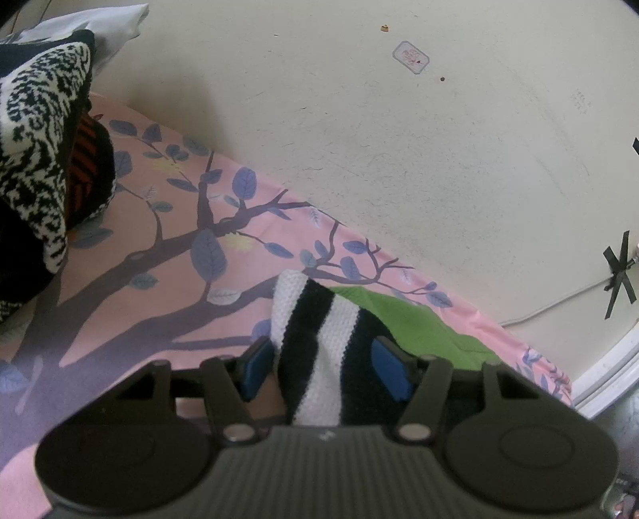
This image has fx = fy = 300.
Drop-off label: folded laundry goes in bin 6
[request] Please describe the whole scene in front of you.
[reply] A pink sheet printed with a grey-purple tree and bluish leaves covers what looks like a bed, with striped and green fabric lying near my gripper. A bundle of black-and-white patterned fabric and something white are at the upper left. The pale wall beside it has some scuffs, a small sticker and a cable held up with black tape.
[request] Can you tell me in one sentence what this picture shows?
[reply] It shows my gripper over a bed with a pink patterned sheet, with a black-and-white striped cloth and a green cloth near the jaws and a pale wall alongside.
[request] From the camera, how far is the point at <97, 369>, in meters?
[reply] It's about 0.096 m away.
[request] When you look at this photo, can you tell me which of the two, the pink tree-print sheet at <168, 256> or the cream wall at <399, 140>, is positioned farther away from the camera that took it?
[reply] I think the cream wall.
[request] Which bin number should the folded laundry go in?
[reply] The folded laundry should go in bin 6.
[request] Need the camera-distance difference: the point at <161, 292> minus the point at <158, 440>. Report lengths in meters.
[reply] The gap is 0.098 m.
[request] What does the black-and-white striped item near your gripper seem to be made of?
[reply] It seems to be made of soft knitted fabric.
